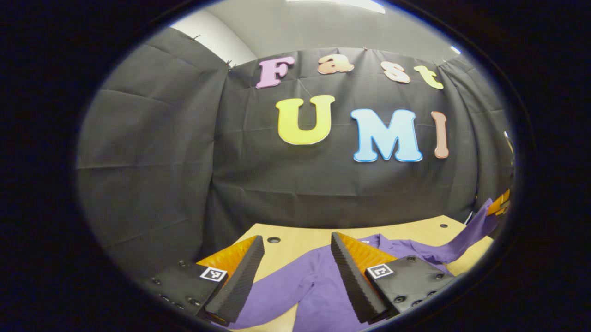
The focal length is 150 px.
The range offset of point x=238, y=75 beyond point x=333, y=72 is 20 centimeters.
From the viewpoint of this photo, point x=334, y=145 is 80 centimeters away.
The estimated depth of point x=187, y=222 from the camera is 76 centimeters.
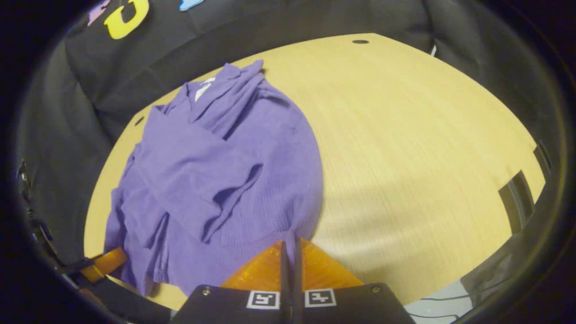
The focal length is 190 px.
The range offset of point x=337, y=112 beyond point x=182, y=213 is 6 centimeters.
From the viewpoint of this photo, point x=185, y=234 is 17 centimeters away.
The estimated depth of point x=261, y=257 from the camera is 11 centimeters.
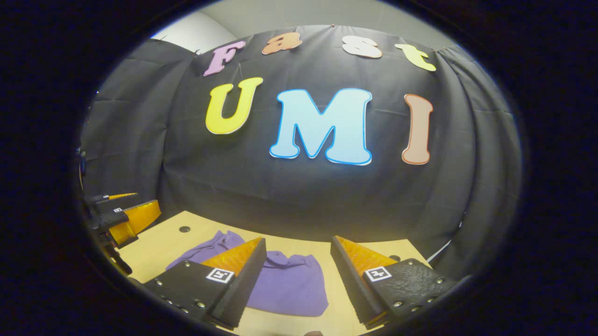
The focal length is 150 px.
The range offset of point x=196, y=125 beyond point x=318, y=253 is 14 centimeters.
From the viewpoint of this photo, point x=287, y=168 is 52 centimeters away.
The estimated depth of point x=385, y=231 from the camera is 49 centimeters.
